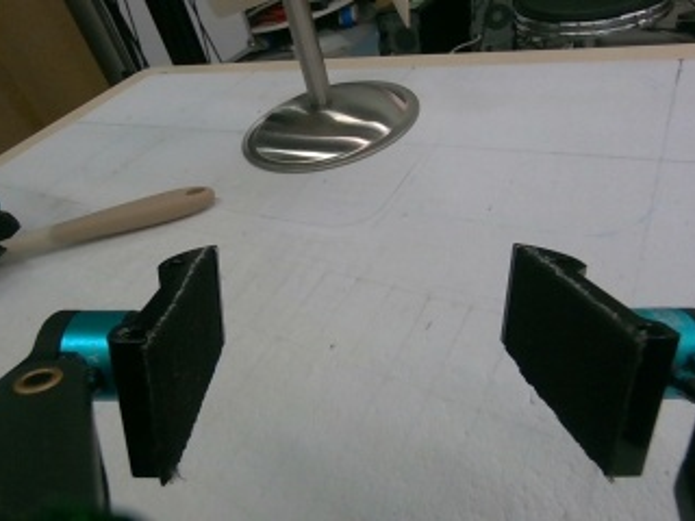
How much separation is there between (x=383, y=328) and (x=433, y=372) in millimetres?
32

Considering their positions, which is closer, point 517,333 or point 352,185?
point 517,333

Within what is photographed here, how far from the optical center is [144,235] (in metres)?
0.323

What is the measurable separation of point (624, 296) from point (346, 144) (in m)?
0.208

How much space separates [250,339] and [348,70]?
332mm

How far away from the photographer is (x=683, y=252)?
215 millimetres

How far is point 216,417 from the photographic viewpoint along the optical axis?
0.200 metres

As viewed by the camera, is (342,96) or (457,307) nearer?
(457,307)

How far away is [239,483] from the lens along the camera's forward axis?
0.178 metres

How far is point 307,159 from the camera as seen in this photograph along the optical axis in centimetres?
34.4

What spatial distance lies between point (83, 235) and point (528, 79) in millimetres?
351

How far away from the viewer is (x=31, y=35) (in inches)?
64.73

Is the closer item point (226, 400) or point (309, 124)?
point (226, 400)

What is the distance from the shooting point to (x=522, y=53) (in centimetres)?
40.2

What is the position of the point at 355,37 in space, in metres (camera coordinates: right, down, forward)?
(0.037, -1.215, 2.574)

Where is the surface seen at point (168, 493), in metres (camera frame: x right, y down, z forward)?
(-0.070, 0.092, 0.180)

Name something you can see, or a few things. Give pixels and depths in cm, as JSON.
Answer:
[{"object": "spatula", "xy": [116, 218], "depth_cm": 32.3}]

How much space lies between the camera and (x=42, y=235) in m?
0.337
